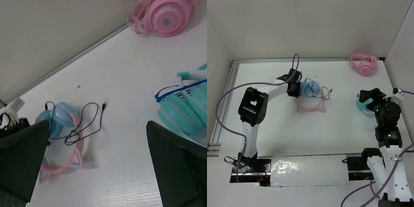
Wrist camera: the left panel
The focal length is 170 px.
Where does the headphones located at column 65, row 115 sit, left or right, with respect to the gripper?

left

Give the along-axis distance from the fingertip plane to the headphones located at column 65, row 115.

approximately 8.1in

